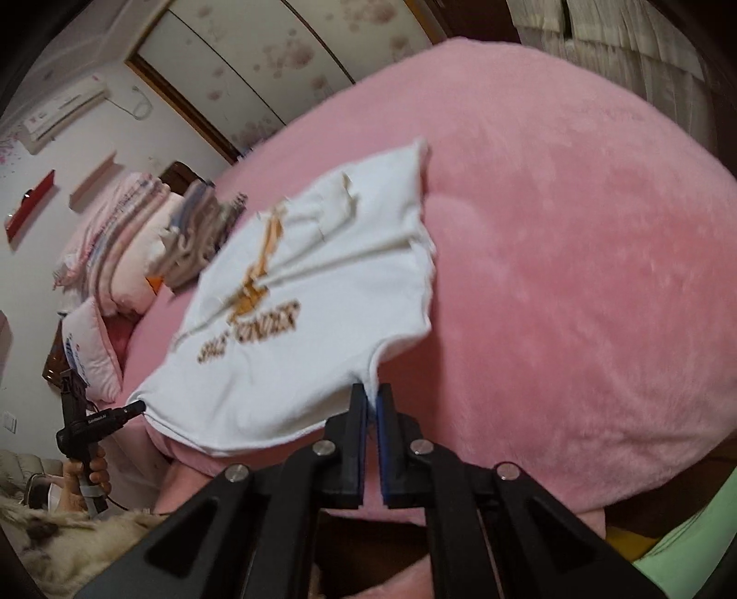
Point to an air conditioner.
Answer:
(65, 113)

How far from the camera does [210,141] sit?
6.322 feet

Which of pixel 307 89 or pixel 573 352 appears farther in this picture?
pixel 307 89

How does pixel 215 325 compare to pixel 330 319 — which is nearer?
pixel 330 319

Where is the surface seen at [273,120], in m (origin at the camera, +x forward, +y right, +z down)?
(1.861, -0.827, -1.683)

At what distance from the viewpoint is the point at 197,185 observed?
22.51 inches

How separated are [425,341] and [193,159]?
2.618m

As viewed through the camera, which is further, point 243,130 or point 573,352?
point 243,130

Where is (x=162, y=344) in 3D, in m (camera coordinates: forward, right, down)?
(0.531, -0.489, 0.060)

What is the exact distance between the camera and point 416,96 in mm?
464

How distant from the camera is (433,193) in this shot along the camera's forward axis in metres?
0.266

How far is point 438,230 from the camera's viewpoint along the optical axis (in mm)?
233

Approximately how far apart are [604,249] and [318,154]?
0.608 meters

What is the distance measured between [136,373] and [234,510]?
2.779 feet

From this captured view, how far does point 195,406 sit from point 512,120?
0.533m

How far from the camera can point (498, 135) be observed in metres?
0.251

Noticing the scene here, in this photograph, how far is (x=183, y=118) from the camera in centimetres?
164.4

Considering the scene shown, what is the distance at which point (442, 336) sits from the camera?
0.183 meters
